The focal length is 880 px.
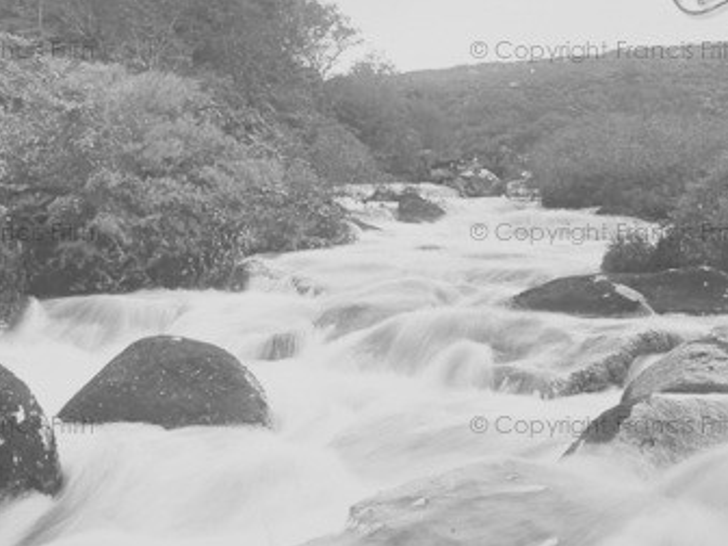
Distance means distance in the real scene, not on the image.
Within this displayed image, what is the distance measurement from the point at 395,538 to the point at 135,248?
7.51 meters

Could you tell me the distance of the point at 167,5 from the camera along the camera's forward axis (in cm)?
2117

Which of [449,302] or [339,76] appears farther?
[339,76]

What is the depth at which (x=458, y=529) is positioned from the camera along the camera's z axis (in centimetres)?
436

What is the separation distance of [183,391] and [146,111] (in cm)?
725

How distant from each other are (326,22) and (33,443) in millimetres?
23129

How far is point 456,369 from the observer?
26.2ft

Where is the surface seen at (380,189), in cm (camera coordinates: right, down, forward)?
(41, -219, 2301)

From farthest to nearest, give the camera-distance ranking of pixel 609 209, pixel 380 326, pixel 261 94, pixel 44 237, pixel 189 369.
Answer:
1. pixel 261 94
2. pixel 609 209
3. pixel 44 237
4. pixel 380 326
5. pixel 189 369

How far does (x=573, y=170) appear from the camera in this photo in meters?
19.8

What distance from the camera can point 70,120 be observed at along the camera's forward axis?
37.0ft

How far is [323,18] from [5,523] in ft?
77.0

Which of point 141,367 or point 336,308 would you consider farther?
point 336,308

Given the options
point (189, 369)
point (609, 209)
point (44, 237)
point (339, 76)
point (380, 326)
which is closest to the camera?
point (189, 369)

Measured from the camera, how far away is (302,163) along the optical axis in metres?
16.2

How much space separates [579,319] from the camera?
29.1 ft

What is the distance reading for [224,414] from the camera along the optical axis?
6.60m

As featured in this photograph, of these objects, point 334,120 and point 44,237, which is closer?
point 44,237

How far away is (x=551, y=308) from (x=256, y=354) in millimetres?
3084

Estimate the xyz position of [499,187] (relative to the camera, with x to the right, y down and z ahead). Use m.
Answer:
(3.92, -2.50, 25.71)

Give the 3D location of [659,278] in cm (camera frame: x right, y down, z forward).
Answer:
(318, 5, 967)

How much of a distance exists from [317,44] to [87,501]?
23.3 meters

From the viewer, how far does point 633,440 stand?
531cm
